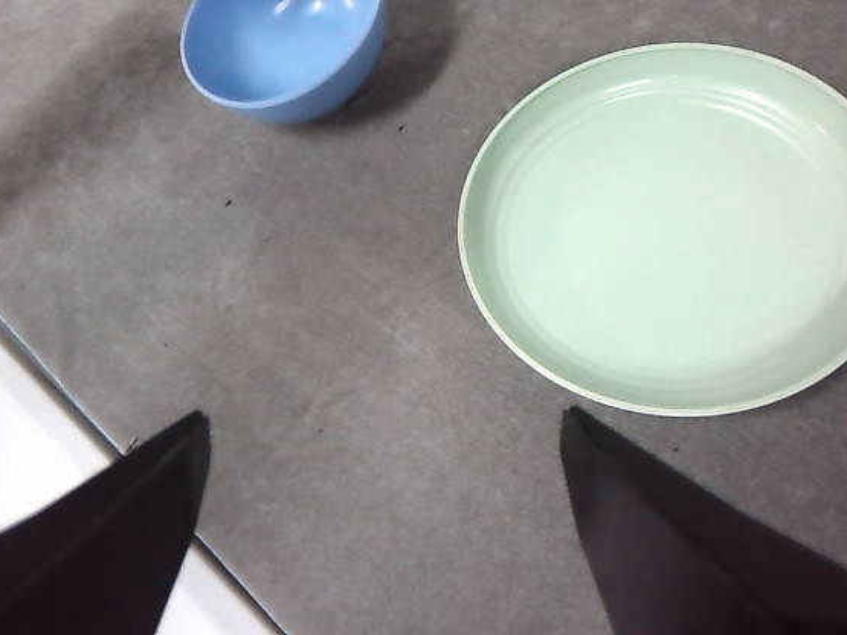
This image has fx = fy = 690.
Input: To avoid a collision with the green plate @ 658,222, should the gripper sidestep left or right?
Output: left
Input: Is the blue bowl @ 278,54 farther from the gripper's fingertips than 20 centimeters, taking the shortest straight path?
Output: Yes
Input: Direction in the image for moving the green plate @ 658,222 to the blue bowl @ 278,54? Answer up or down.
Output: up
